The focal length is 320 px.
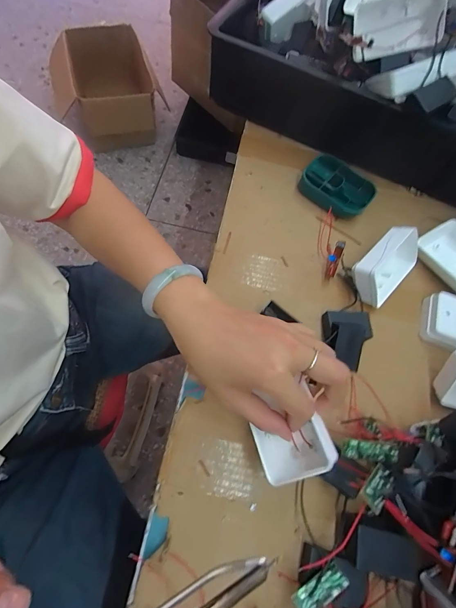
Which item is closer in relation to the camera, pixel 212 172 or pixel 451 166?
pixel 451 166

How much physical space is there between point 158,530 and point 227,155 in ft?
4.455

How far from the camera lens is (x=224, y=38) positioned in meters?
0.373

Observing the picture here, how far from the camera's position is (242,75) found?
409mm

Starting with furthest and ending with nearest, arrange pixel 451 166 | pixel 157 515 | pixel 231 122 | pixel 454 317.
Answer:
1. pixel 231 122
2. pixel 451 166
3. pixel 454 317
4. pixel 157 515

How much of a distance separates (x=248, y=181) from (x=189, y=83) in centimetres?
114.5

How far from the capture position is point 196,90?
49.51 inches

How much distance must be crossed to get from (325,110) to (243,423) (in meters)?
0.398

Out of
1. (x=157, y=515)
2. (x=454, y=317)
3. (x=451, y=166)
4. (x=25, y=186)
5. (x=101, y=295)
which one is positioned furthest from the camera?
(x=101, y=295)

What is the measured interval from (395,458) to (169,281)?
0.803 ft

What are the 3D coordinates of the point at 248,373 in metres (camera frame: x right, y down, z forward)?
(0.014, 0.047, 0.226)

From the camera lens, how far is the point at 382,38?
362 millimetres

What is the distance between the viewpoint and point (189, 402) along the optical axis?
315 millimetres

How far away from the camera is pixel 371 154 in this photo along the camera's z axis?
0.440 metres

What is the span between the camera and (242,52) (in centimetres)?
38.0

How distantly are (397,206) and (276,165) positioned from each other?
0.181 metres

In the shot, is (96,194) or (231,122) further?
(231,122)

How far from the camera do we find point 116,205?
30.6 cm

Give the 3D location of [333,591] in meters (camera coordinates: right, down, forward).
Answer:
(0.079, 0.216, 0.258)

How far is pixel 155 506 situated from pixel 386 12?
0.562m

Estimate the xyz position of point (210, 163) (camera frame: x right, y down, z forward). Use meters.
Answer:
(-0.084, -0.641, 1.385)

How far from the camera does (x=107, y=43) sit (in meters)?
1.387
